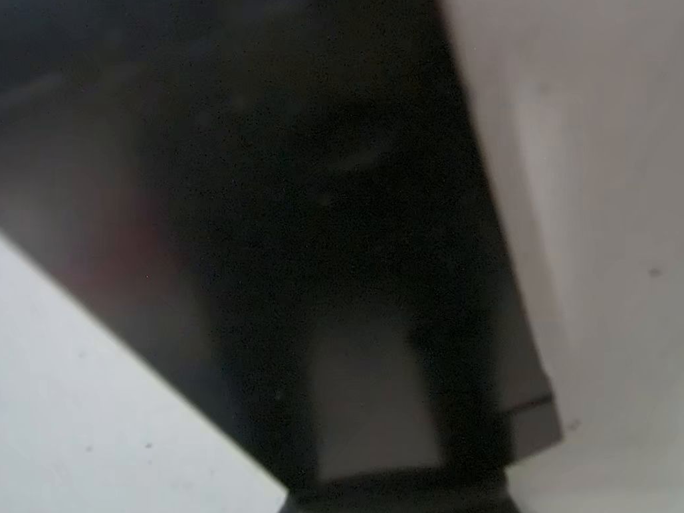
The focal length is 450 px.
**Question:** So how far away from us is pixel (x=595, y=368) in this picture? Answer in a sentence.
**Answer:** From the viewpoint of this photo, pixel (x=595, y=368) is 2.6 in away.

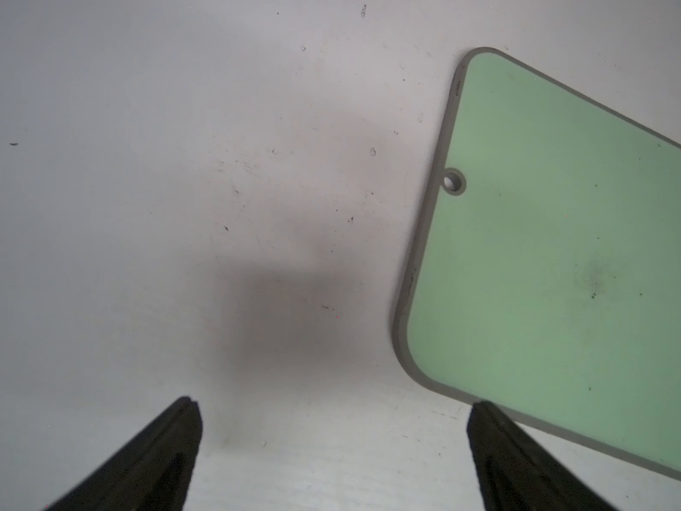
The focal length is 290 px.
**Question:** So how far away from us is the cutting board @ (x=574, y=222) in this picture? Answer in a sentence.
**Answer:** From the viewpoint of this photo, the cutting board @ (x=574, y=222) is 8.0 in away.

